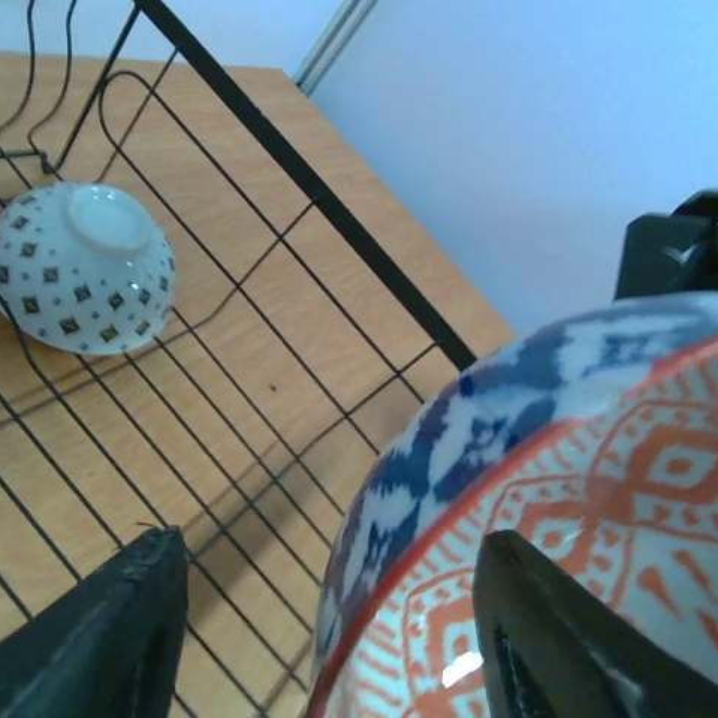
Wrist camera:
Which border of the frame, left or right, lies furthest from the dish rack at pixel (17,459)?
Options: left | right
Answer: right
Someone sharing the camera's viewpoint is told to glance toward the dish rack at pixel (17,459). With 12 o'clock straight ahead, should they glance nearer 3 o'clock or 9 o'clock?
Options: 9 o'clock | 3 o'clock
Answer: 9 o'clock
